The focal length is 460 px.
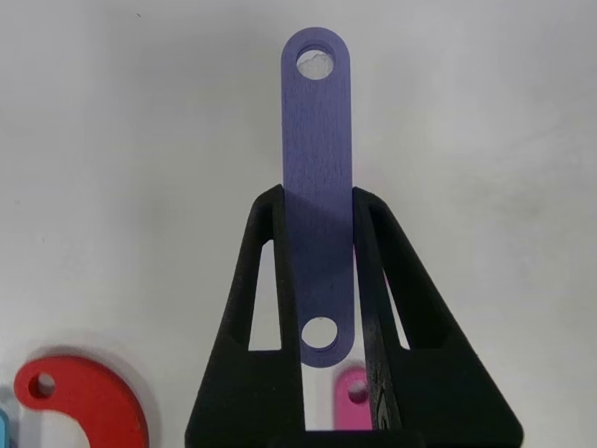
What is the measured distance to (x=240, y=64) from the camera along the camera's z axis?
0.195 metres

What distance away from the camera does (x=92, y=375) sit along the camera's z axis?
17.2cm

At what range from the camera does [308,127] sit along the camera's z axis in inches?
4.64

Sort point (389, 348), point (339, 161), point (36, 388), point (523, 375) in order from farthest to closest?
point (523, 375)
point (36, 388)
point (339, 161)
point (389, 348)

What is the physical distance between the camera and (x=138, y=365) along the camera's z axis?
182 mm

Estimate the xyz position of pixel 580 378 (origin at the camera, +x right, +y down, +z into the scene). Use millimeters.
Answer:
(119, 65, 198)

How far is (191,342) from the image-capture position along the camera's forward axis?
0.605ft

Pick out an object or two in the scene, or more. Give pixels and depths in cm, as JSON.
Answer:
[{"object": "short purple strip", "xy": [317, 146], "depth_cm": 11.9}]

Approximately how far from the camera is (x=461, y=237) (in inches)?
7.79

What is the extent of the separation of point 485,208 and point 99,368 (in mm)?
170

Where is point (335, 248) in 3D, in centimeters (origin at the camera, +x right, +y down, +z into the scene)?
(1.0, 0.6, 12.2)

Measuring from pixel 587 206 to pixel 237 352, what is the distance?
0.612 feet

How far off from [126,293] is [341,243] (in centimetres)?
10.4

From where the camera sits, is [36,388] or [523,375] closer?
[36,388]

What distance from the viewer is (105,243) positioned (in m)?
0.184

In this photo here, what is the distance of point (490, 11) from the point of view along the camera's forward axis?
0.207 m

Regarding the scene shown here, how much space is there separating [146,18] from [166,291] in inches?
4.51

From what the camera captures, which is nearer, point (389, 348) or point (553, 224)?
point (389, 348)
